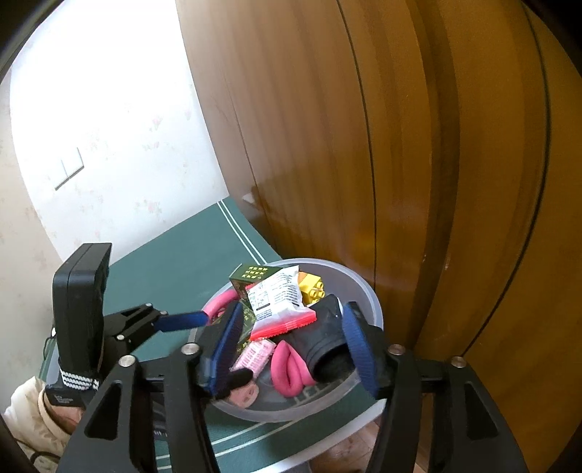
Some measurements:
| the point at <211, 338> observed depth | 81 millimetres |
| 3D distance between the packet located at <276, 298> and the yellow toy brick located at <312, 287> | 85 millimetres |
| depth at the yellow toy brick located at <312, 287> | 267 millimetres |
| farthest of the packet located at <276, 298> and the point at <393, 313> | the point at <393, 313> |
